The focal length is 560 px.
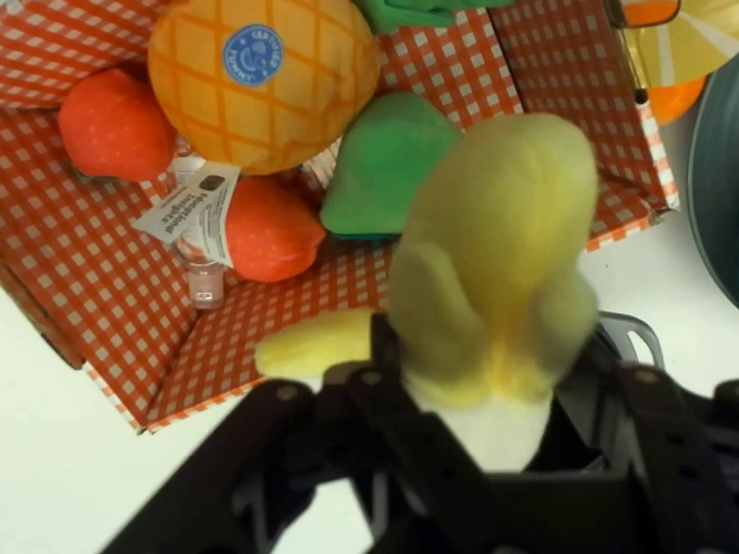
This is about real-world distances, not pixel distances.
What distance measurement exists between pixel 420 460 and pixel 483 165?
83mm

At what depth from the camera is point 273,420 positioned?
10.8 cm

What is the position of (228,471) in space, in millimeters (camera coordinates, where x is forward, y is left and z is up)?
(95, 24, -33)

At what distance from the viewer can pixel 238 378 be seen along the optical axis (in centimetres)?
27.3

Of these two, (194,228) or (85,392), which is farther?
(85,392)

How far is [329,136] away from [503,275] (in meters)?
0.130

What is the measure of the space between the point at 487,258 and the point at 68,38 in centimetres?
20.1

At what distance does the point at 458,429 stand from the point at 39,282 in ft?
0.691

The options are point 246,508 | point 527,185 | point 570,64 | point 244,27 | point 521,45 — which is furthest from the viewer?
point 521,45

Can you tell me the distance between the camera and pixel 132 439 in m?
0.413

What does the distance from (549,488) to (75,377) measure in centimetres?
38.2

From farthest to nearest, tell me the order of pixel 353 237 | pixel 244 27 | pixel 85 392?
pixel 85 392, pixel 353 237, pixel 244 27

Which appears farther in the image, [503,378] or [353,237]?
[353,237]

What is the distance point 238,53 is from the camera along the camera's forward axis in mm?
212

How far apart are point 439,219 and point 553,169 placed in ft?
0.101

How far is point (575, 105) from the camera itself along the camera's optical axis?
9.77 inches

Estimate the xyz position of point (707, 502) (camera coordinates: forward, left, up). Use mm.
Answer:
(80, -48, -32)

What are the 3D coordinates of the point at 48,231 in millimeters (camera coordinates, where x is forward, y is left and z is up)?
(270, 154, 22)

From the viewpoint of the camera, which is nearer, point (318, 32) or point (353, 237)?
point (318, 32)

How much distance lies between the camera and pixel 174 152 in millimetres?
294

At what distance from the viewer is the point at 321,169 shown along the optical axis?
317mm

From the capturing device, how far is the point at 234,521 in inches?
3.39

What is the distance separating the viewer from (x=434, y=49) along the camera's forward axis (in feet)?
0.930
